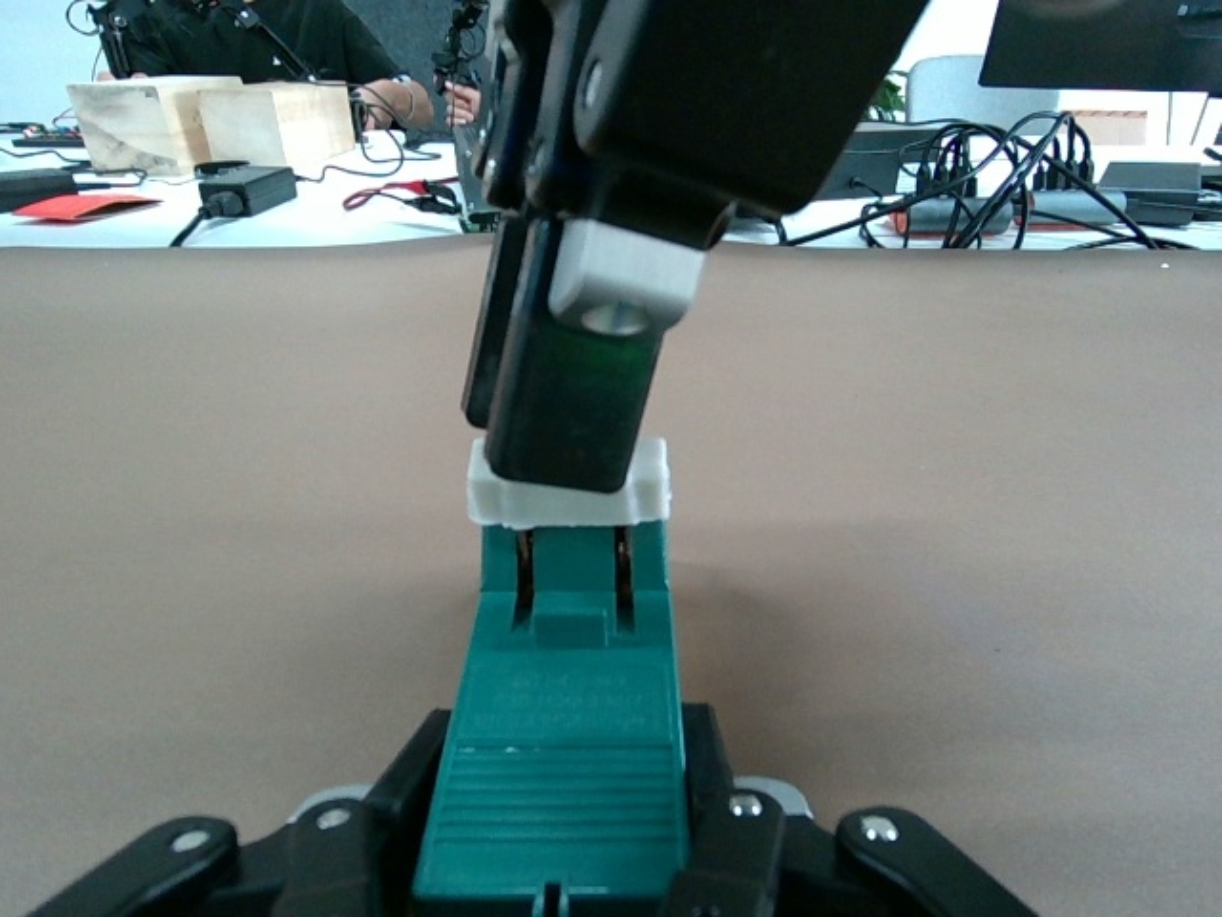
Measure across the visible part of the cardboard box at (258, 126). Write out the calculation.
Physical size ≈ 19.8 cm
Opposite edges: (205, 126), (352, 126)
Size in the image = 352 - 205 = 147 px
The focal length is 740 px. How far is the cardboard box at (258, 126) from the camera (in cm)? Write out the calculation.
Depth = focal length * physical size / size in the image = 740 * 19.8 / 147 = 99.7 cm
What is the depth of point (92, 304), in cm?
44.6
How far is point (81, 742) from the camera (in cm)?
16.8
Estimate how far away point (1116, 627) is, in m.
0.20
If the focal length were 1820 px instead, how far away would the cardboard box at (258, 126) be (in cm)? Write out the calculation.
Depth = focal length * physical size / size in the image = 1820 * 19.8 / 147 = 245.1 cm
